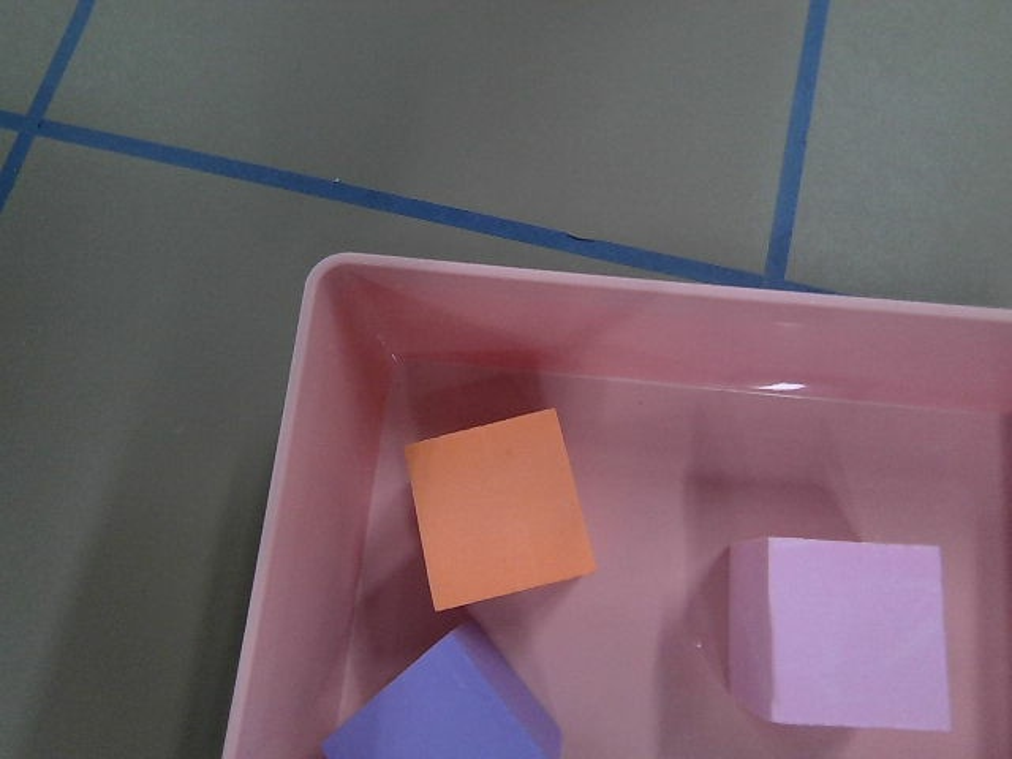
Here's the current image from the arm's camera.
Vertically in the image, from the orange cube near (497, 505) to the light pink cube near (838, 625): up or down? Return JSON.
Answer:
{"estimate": "down"}
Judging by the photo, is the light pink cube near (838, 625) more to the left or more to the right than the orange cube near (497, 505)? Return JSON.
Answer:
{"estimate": "right"}
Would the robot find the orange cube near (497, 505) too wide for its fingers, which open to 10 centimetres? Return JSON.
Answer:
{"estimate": false}
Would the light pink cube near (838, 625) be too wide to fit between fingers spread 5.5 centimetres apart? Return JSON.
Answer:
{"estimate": true}
